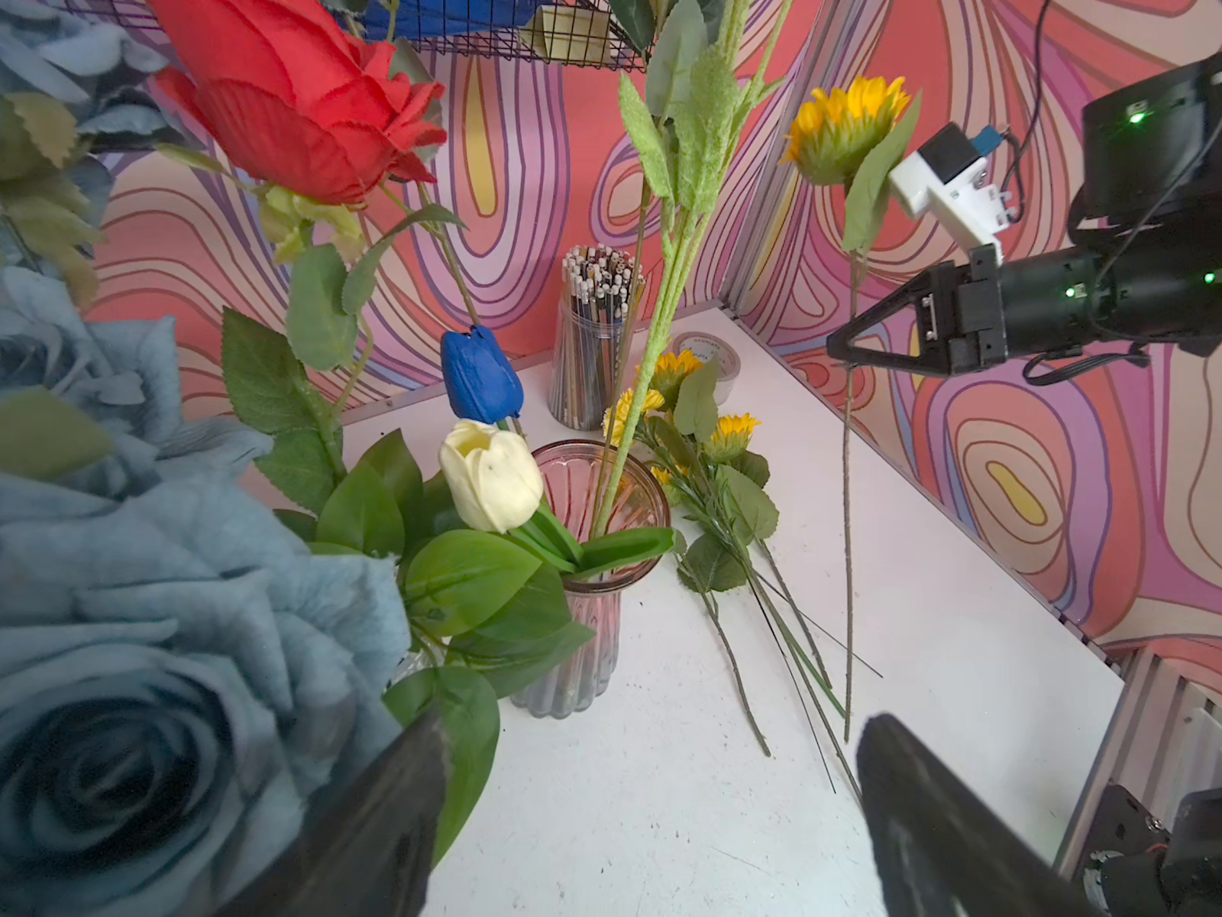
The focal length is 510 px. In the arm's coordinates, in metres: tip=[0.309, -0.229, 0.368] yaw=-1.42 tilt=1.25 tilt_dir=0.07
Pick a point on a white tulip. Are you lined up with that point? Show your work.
White tulip: at (489, 484)
Spot straight below the gripper: (521, 916)
Offset right in the picture ≈ -0.047 m
Offset up in the picture ≈ 0.087 m
Picture right, in the arm's axes = (cos(yaw), sin(yaw)) = (cos(-1.42), sin(-1.42)) = (0.150, -0.989)
Picture up, in the arm's axes = (-sin(yaw), cos(yaw)) = (0.989, 0.150)
Move = offset right × picture right + offset up × picture up = -0.047 × (0.150, -0.989) + 0.087 × (0.989, 0.150) = (0.079, 0.060) m
Target = tip + move = (0.309, -0.229) + (0.079, 0.060) = (0.388, -0.169) m
Distance to move = √(0.079² + 0.060²) = 0.099 m
Lined up (within 0.02 m)? 0.099 ≥ 0.02, so no
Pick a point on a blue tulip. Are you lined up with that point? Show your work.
Blue tulip: at (481, 377)
Spot straight below the gripper: (521, 916)
Offset right in the picture ≈ -0.063 m
Offset up in the picture ≈ 0.148 m
Picture right, in the arm's axes = (cos(yaw), sin(yaw)) = (cos(-1.42), sin(-1.42)) = (0.150, -0.989)
Picture up, in the arm's axes = (-sin(yaw), cos(yaw)) = (0.989, 0.150)
Move = offset right × picture right + offset up × picture up = -0.063 × (0.150, -0.989) + 0.148 × (0.989, 0.150) = (0.137, 0.085) m
Target = tip + move = (0.309, -0.229) + (0.137, 0.085) = (0.446, -0.144) m
Distance to move = √(0.137² + 0.085²) = 0.161 m
Lined up (within 0.02 m)? 0.161 ≥ 0.02, so no
